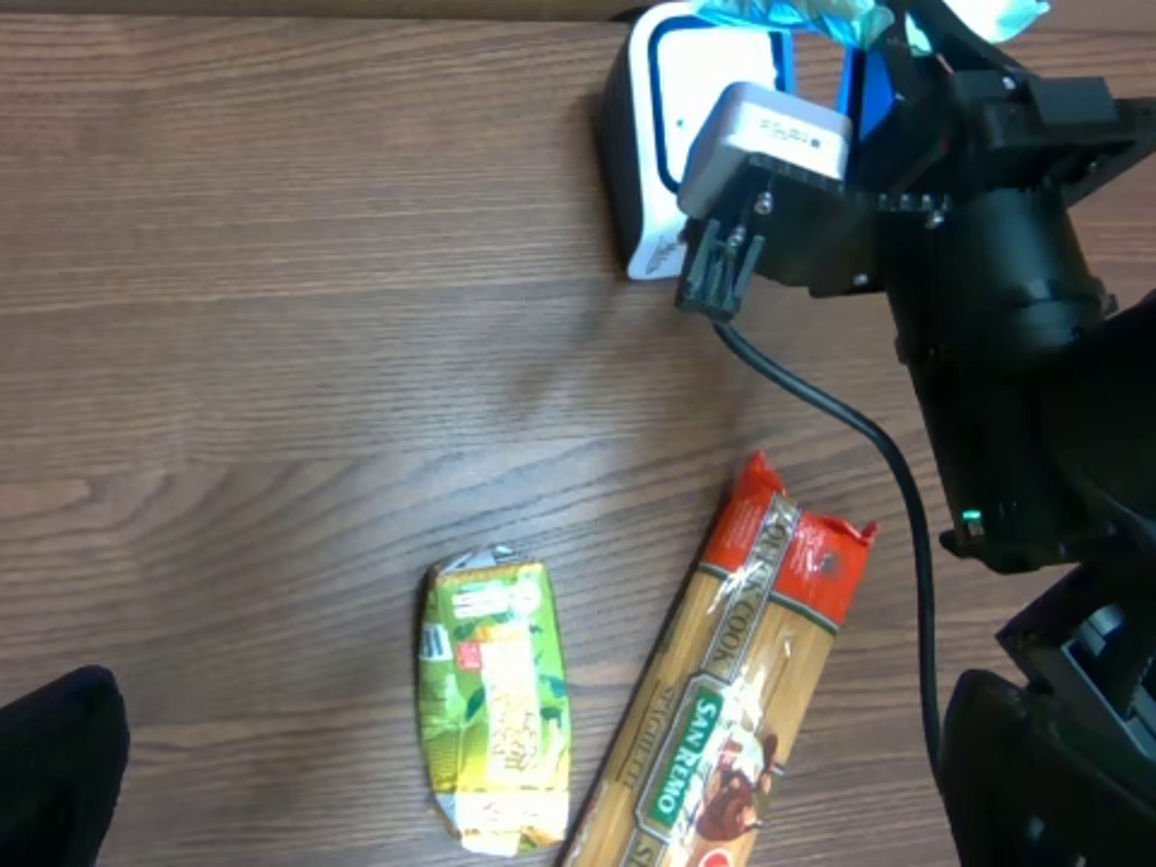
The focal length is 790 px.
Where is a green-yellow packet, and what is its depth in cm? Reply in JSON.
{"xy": [490, 653], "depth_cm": 37.3}
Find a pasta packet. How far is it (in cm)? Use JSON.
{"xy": [689, 783], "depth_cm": 37.5}
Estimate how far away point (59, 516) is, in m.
0.383
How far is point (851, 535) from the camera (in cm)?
40.7
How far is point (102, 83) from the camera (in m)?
0.417
